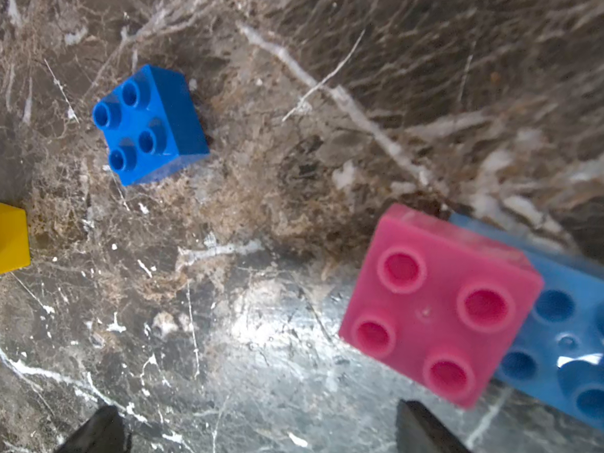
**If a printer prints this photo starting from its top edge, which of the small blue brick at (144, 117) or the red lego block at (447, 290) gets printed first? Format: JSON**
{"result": "the small blue brick"}

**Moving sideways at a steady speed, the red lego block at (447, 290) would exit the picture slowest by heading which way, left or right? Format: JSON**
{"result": "left"}

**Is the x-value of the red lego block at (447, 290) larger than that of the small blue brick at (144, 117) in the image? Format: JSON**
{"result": "yes"}

